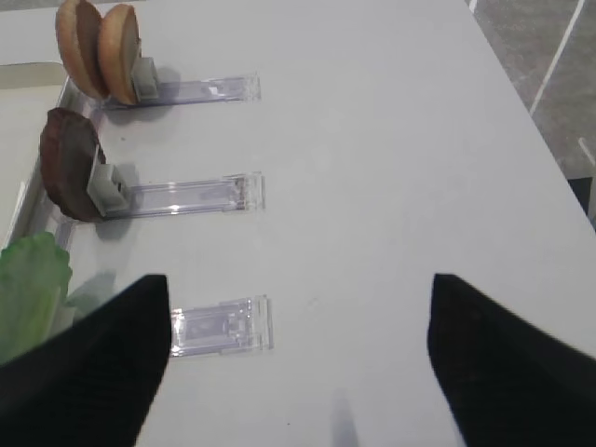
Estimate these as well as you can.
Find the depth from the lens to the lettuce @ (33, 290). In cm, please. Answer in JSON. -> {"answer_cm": 28.2}
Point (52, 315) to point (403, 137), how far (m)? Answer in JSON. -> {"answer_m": 0.333}
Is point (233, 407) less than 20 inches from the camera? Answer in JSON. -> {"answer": true}
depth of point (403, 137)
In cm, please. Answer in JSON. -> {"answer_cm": 44.8}
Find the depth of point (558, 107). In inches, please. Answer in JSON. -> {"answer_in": 59.3}
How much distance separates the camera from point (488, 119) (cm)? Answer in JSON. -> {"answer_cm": 45.7}
